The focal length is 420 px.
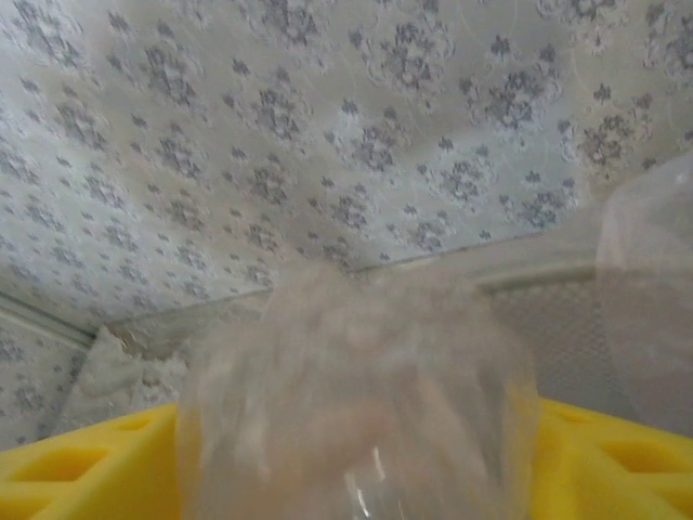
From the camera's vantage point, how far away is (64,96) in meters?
0.352

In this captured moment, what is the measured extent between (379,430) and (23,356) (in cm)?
82.7

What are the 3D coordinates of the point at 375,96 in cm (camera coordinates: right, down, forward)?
(2.1, -12.5, 32.3)

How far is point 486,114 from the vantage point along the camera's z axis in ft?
1.066

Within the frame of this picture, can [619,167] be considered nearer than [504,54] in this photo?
No

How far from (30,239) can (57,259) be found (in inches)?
1.76

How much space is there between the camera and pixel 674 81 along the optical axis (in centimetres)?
29.0

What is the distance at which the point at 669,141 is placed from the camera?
0.327m

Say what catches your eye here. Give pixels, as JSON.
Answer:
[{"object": "clear plastic bottle", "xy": [357, 400]}]

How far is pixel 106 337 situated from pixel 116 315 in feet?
0.145

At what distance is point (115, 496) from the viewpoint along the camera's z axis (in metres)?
0.065

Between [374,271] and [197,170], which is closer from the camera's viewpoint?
[197,170]

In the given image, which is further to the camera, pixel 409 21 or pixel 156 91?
pixel 156 91

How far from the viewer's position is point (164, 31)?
0.297 m

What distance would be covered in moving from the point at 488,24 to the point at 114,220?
43.6 cm

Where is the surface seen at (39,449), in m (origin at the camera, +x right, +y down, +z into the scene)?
(-0.052, 0.032, 0.070)

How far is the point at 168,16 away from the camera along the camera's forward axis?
28.8 centimetres

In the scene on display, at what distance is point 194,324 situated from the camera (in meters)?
0.619
